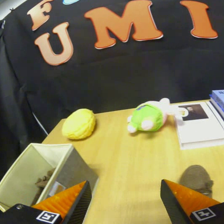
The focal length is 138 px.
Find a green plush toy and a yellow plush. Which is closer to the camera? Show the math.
Green plush toy: at (147, 117), depth: about 44.6 cm
Yellow plush: at (78, 123), depth: about 56.0 cm
Comparison: 44.6 < 56.0
Answer: green plush toy
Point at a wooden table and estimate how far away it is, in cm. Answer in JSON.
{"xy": [130, 170], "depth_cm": 39.9}
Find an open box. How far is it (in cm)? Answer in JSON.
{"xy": [43, 175], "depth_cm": 37.3}
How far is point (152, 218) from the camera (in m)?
0.25
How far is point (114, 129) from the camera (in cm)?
60.1
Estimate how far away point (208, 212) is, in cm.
6.1
